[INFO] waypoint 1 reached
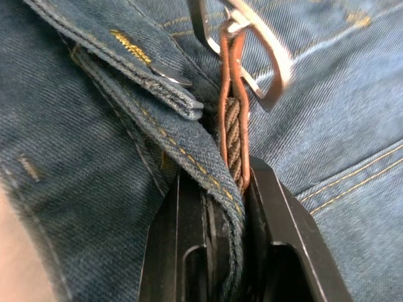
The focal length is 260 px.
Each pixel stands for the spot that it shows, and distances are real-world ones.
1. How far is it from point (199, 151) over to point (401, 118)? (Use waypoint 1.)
The distance separating point (199, 151) and point (401, 118) is roughly 12.4 cm.
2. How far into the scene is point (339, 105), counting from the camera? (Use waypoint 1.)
The camera is separated from point (339, 105) by 12.0 cm.
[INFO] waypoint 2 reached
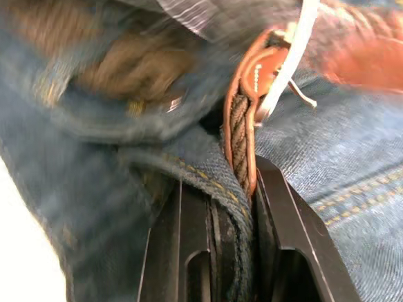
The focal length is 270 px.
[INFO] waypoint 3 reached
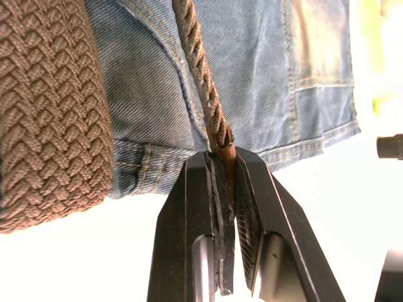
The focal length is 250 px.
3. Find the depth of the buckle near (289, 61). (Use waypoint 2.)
In camera coordinates, the buckle near (289, 61) has a depth of 7.3 cm.
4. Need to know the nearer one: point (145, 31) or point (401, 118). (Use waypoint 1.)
Weighing point (145, 31) against point (401, 118) for camera distance, the nearer is point (145, 31).
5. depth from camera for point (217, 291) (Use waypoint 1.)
The range from the camera to point (217, 291) is 6.2 cm.
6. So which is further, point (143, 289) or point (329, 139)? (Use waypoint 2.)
Between point (143, 289) and point (329, 139), the more distant from the lens is point (329, 139).
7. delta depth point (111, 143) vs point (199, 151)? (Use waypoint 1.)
With point (199, 151) set to zero depth, point (111, 143) sits at 2.1 cm.
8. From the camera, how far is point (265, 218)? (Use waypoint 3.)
The camera sees point (265, 218) at a depth of 6.1 cm.
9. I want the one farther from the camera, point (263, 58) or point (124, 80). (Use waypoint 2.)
Of point (263, 58) and point (124, 80), the one sitting further away is point (124, 80).
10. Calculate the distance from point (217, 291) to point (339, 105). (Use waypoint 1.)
Point (217, 291) and point (339, 105) are 10.0 cm apart.
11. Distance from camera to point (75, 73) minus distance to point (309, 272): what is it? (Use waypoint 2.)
From the viewpoint, point (75, 73) is farther than point (309, 272) by approximately 5.4 cm.
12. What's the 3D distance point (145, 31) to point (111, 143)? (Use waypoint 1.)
From point (145, 31) to point (111, 143) it is 4.3 cm.
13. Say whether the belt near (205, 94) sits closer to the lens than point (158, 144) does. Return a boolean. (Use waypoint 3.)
true
